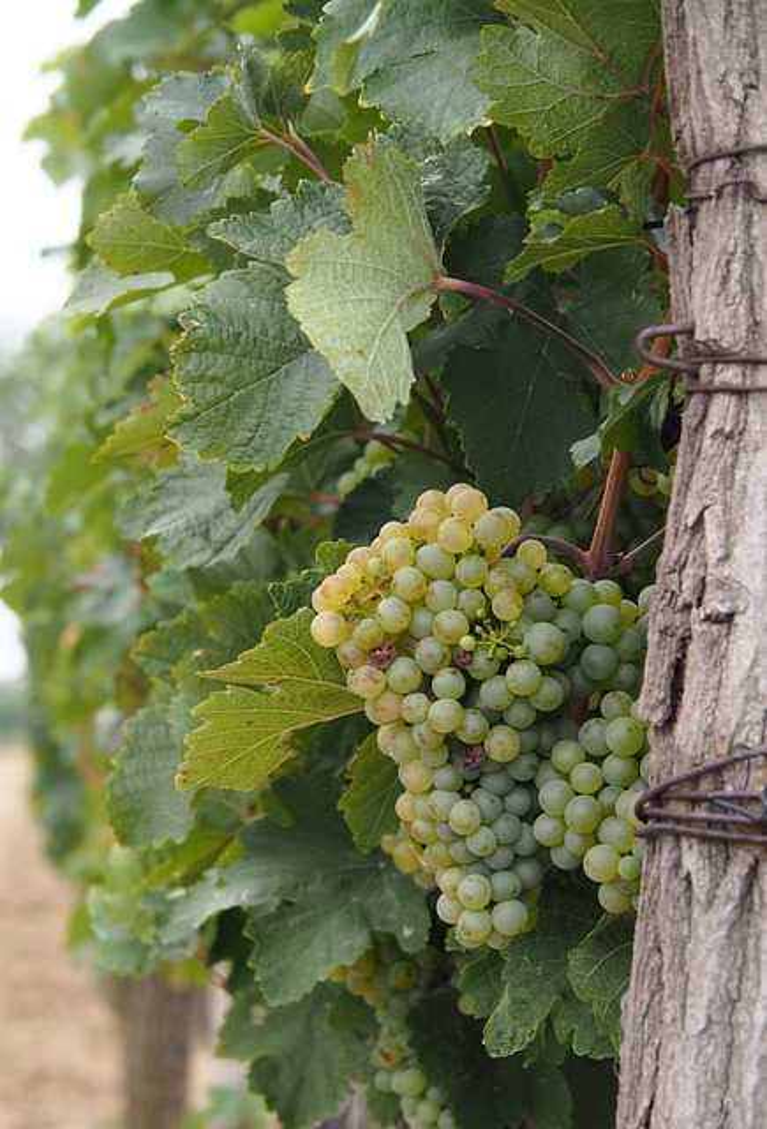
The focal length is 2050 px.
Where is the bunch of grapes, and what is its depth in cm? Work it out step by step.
Location: (496, 710)
Edges: (422, 494), (535, 921)
Span in pixels = sqrt((535 - 422)**2 + (921 - 494)**2) = 442 px
Real span ~ 16.6 cm
Depth = focal length * real span / span in pixels = 2050 * 16.6 / 442 = 77.0 cm
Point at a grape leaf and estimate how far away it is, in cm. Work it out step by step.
Location: (371, 279)
Edges: (360, 406), (378, 145)
Span in pixels = sqrt((378 - 360)**2 + (406 - 145)**2) = 262 px
Real span ~ 9.8 cm
Depth = focal length * real span / span in pixels = 2050 * 9.8 / 262 = 76.7 cm
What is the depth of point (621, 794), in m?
0.752
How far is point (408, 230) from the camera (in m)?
0.790
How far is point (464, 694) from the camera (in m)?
0.775
